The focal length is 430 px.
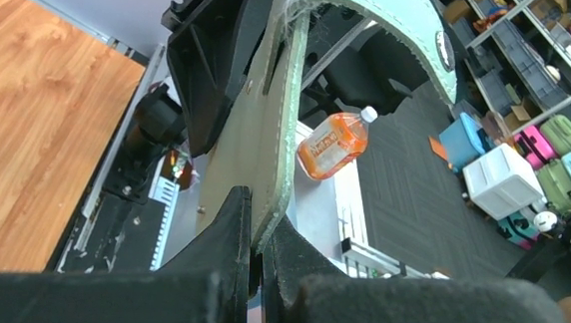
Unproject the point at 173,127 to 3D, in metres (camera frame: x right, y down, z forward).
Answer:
(-0.164, -0.050, 0.617)

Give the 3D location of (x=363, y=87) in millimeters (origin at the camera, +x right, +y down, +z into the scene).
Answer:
(436, -420, 2438)

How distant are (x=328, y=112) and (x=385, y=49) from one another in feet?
1.740

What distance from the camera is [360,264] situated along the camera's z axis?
93.2 cm

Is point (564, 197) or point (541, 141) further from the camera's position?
point (541, 141)

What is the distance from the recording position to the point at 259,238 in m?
0.097

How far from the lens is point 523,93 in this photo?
4.512 metres

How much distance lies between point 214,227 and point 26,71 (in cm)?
70.0

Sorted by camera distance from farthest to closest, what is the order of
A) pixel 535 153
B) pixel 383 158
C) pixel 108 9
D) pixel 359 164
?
pixel 535 153, pixel 383 158, pixel 359 164, pixel 108 9

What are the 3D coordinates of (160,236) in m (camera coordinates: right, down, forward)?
(-0.190, 0.114, 0.648)

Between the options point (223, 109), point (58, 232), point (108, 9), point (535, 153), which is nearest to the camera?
point (223, 109)

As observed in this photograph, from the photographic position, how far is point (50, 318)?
31mm

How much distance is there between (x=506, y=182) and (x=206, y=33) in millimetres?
3848

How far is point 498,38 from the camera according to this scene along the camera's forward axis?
4840 millimetres

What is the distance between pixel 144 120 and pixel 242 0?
0.427 meters

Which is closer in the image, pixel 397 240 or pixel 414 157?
pixel 397 240

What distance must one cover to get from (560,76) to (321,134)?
13.889 feet

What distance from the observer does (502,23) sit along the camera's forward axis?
4.901 meters

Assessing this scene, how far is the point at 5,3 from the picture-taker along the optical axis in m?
0.700

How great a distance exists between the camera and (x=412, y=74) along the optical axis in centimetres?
244.0

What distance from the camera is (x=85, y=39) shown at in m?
0.778

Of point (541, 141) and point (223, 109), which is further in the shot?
point (541, 141)

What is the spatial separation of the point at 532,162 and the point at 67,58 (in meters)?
4.230
